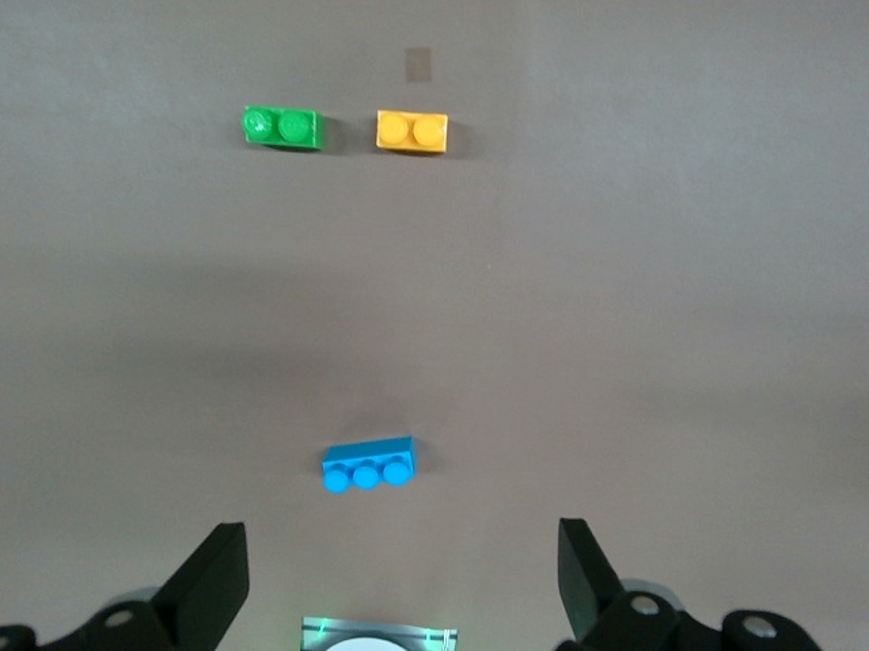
> Sideways, where's the blue three-stud brick at (368, 465) compared to the fingertips?
(1) 6.3 cm to the right (2) 6.3 cm to the left
2
> The gripper tips — how far from the green brick at (280, 126)?
(1) 15.2 cm (2) 63.5 cm (3) 39.5 cm (4) 24.5 cm
3
> How much more must the gripper move forward for its fingers to be level with the blue three-stud brick at (368, 465)?
(1) 9.9 cm (2) 19.2 cm (3) 36.9 cm (4) 71.1 cm
3
